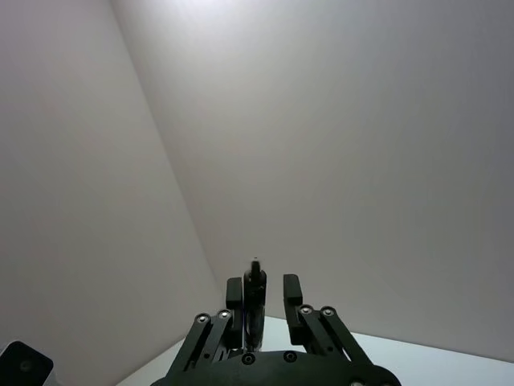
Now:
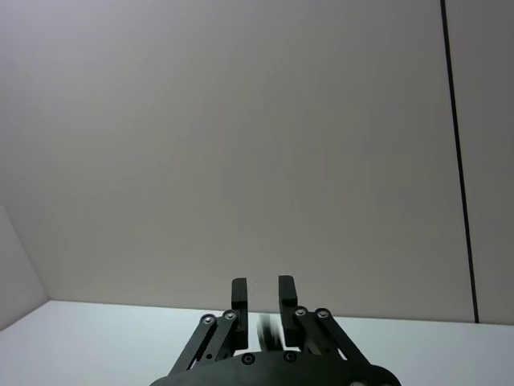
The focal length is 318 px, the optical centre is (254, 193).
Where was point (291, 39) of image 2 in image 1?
[436, 111]
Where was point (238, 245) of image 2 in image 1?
[390, 281]
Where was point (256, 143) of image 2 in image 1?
[406, 196]
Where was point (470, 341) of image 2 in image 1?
out of view
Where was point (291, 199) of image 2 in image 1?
[443, 245]
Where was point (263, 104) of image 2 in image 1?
[412, 164]
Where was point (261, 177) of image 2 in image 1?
[411, 224]
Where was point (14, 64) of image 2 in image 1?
[210, 139]
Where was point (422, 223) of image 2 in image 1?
out of view
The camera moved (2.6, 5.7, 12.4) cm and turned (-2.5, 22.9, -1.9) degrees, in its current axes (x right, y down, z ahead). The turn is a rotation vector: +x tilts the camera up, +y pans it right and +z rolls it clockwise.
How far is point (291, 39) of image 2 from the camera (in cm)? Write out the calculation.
In image 1: (436, 111)
Lens distortion: small
Without the rotation = (436, 111) rotated by (2.5, -22.9, 1.9) degrees = (296, 111)
Parallax in y = 111 - 39 = 72 px
Pixels from centre = 111 - 193 = -82 px
Depth = (focal length × move down - pixels from centre × move ahead) / parallax = (318 × 5.7 - (-82) × 12.4) / 72 = (1812.6 - (-1016.8)) / 72 = 2829.4 / 72 = 39.3 cm
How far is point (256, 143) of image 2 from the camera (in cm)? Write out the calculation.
In image 1: (406, 196)
Lens distortion: small
Without the rotation = (406, 196) rotated by (2.5, -22.9, 1.9) degrees = (269, 185)
Parallax in y = 185 - 143 = 42 px
Pixels from centre = 185 - 193 = -8 px
Depth = (focal length × move down - pixels from centre × move ahead) / parallax = (318 × 5.7 - (-8) × 12.4) / 42 = (1812.6 - (-99.2)) / 42 = 1911.8 / 42 = 45.5 cm
